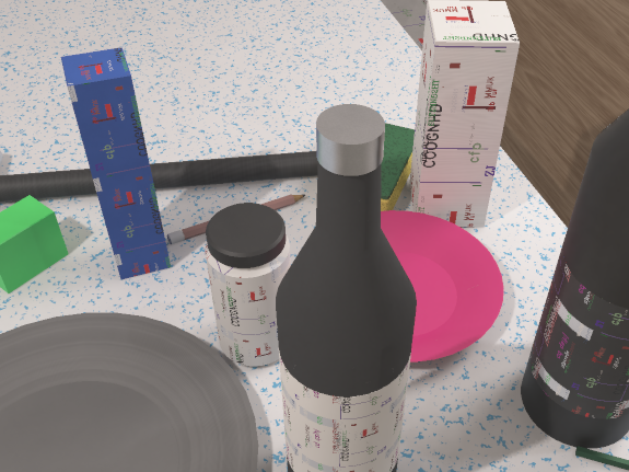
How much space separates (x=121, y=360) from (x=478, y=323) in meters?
0.283

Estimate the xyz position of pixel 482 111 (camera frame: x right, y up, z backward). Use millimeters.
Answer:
(140, 104, -628)

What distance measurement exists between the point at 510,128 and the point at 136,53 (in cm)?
61.5

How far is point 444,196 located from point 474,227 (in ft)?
0.165

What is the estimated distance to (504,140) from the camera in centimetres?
127.0

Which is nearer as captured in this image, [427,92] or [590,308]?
[590,308]

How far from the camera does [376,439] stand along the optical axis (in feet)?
1.472

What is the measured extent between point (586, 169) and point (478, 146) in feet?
0.726

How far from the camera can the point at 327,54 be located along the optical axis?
3.107 feet

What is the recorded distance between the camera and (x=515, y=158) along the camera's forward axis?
124.8 centimetres

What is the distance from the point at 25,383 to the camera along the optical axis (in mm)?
595

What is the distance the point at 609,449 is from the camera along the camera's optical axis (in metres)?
0.548

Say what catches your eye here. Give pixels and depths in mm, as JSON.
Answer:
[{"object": "hammer", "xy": [80, 183], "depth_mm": 742}, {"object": "block", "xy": [18, 243], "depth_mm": 651}, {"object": "jar", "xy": [246, 279], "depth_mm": 533}]

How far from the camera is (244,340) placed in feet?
1.904

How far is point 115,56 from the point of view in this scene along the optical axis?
0.569 m

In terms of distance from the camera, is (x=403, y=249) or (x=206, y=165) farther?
(x=206, y=165)

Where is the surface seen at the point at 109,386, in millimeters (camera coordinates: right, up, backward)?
(-155, -114, -595)

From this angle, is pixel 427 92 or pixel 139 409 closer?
pixel 139 409
